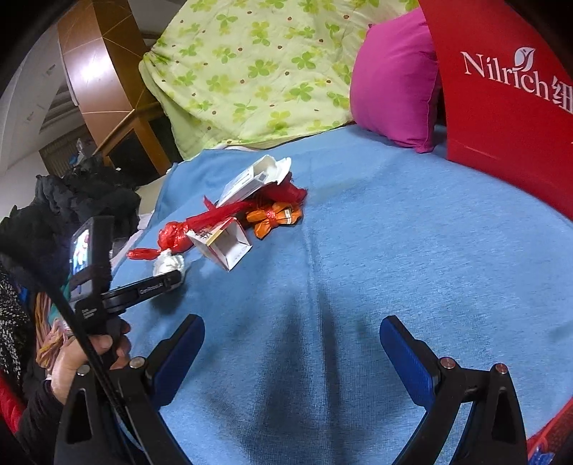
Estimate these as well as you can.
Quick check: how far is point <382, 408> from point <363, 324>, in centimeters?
6.8 centimeters
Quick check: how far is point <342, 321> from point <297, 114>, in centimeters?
80.3 centimeters
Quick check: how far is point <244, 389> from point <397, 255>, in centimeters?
18.0 centimeters
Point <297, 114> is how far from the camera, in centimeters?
71.9 centimeters
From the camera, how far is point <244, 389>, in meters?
0.149 meters
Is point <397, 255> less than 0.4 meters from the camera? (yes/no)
Yes
